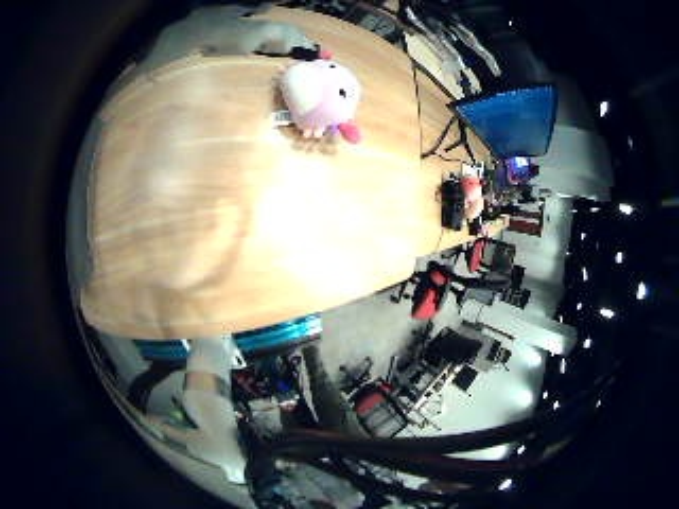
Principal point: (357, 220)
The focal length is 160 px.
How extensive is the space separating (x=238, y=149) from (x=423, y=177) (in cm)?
51.7

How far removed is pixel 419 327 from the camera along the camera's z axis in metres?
2.141

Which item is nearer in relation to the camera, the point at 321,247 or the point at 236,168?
the point at 236,168

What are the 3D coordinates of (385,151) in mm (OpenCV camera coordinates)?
(71, -184, 334)

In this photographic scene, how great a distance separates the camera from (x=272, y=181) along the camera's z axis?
22.2cm

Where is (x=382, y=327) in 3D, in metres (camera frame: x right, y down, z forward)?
(0.325, 1.076, 1.609)

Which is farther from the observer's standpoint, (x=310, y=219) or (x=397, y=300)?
(x=397, y=300)

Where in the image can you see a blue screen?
(510, 117)

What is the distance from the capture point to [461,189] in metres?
0.589

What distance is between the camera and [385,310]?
5.121 feet

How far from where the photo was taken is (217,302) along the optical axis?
0.635ft

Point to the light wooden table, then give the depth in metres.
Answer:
(234, 211), 0.198 metres

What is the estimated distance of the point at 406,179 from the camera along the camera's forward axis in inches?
15.21

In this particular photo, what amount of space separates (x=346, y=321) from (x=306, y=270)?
49.24 inches

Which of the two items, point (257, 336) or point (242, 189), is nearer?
point (242, 189)

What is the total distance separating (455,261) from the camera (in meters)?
2.147

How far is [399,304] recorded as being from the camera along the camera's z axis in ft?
5.533

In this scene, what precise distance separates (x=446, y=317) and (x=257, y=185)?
3.675m

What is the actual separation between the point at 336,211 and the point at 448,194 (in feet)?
1.631
